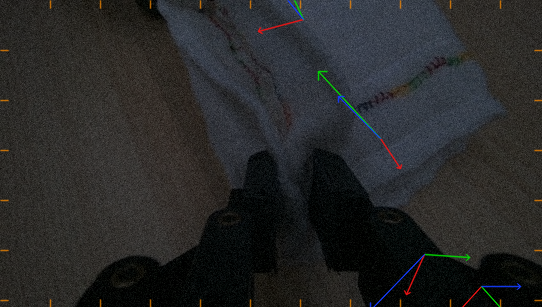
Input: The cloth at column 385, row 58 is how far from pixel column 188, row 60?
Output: About 3.3 inches
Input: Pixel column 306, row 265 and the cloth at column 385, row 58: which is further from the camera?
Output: The cloth at column 385, row 58
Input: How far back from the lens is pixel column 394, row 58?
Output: About 4.8 inches
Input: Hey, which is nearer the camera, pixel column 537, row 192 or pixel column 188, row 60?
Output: Pixel column 188, row 60
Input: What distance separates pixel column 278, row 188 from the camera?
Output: About 3.4 inches
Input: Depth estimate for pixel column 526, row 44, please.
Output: About 7.0 inches
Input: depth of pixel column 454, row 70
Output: About 4.7 inches
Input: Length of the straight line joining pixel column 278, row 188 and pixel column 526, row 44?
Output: About 8.0 inches
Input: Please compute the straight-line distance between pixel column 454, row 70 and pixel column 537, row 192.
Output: About 2.9 inches
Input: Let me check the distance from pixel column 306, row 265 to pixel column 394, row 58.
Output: About 3.7 inches
